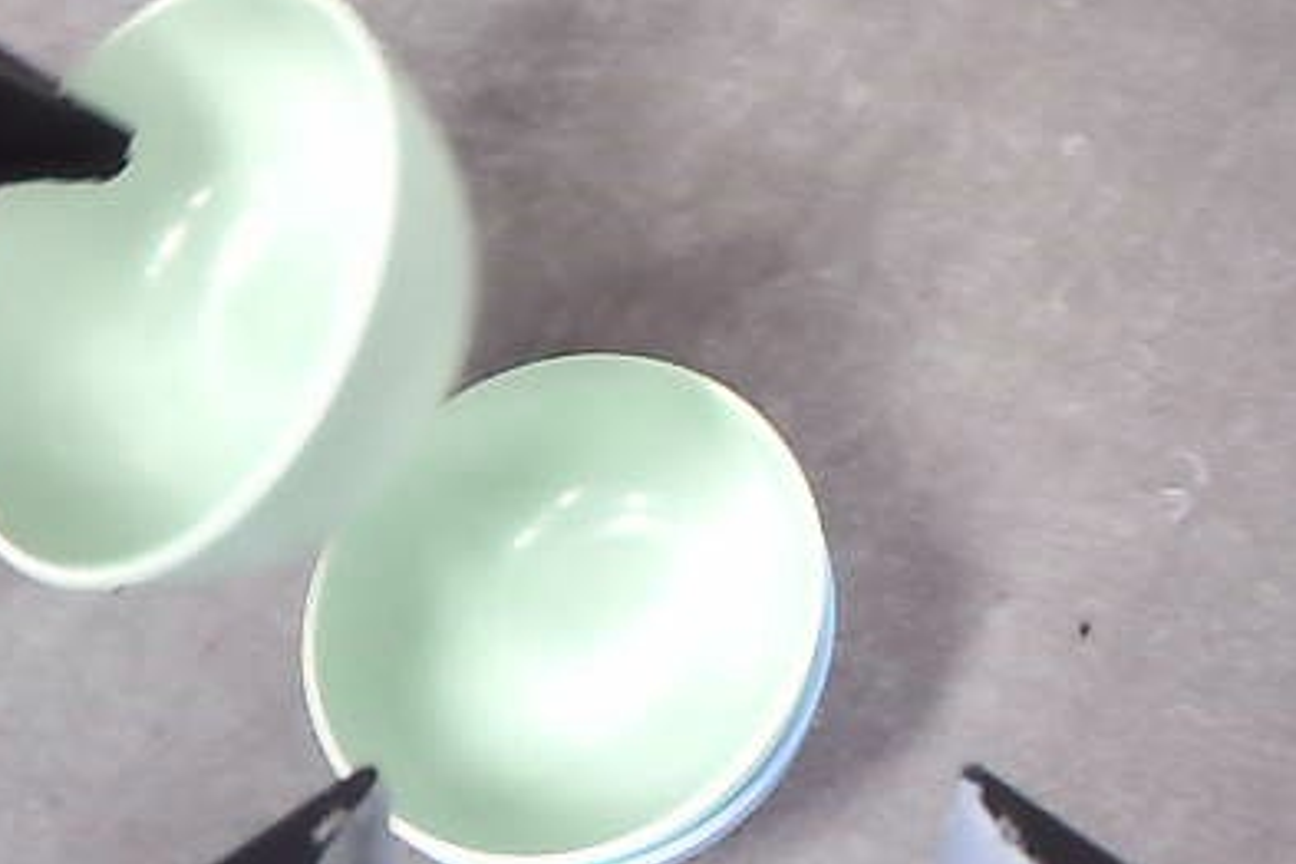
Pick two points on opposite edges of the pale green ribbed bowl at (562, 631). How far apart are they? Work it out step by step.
True size ≈ 14.0 cm
Edges: (400, 832), (750, 407)
Apparent size = √((750 - 400)² + (832 - 407)²) = 551 px
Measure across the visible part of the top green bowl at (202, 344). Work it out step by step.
True size ≈ 14.3 cm
Edges: (40, 578), (377, 50)
Apparent size = √((377 - 40)² + (578 - 50)²) = 626 px
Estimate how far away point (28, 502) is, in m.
0.367
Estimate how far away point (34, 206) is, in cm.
38.5
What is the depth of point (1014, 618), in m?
0.413
